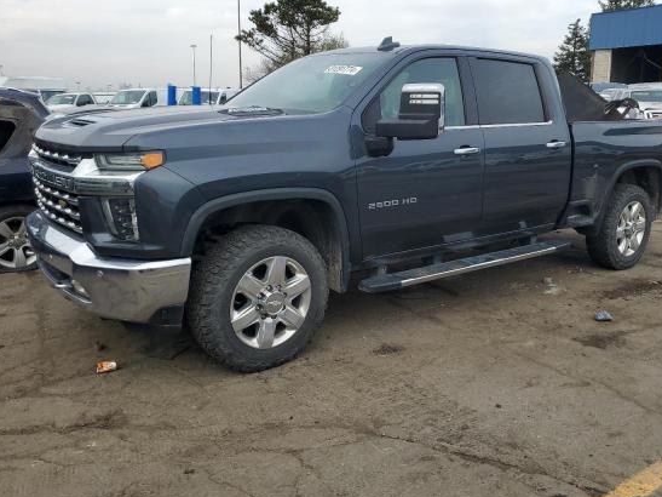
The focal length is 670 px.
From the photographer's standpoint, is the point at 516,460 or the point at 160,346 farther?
the point at 160,346

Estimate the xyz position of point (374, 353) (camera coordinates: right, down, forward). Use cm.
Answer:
(29, 69, 443)

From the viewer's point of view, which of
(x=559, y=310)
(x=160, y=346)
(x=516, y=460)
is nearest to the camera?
(x=516, y=460)

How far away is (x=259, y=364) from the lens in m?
4.03

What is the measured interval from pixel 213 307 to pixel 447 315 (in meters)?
2.10

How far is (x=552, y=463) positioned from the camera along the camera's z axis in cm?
309

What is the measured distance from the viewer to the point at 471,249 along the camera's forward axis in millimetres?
5246

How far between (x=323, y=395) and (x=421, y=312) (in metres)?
1.67

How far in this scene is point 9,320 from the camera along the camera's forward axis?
5.03 m

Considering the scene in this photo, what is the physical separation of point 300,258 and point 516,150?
2.07m

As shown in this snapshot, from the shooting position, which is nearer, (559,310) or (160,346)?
(160,346)

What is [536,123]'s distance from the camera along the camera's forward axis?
539 centimetres

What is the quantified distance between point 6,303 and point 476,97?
402cm

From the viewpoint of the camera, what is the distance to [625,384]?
156 inches

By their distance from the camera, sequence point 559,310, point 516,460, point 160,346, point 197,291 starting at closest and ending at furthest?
point 516,460 → point 197,291 → point 160,346 → point 559,310

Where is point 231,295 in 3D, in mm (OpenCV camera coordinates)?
(-564, 265, 3827)

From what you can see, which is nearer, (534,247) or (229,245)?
(229,245)

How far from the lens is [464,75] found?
16.3ft

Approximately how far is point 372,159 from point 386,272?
0.90 m

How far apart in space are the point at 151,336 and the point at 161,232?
1.34m

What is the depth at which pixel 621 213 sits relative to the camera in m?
6.27

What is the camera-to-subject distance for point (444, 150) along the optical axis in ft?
15.2

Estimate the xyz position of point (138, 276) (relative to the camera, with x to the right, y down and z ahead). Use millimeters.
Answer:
(-1003, 148, 3519)
